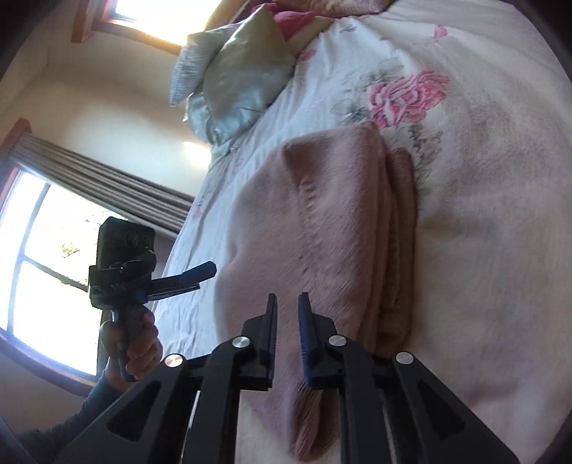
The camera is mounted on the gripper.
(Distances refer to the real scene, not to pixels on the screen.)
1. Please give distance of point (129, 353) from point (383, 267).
About 27.1 centimeters
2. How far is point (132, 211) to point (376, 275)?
About 164.9 centimeters
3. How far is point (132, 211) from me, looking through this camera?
About 128.9 centimeters
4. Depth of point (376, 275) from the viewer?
About 13.5 centimeters
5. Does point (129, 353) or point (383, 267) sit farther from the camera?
Point (129, 353)
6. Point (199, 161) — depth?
About 183.3 centimeters
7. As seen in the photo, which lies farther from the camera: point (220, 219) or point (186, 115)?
Point (186, 115)
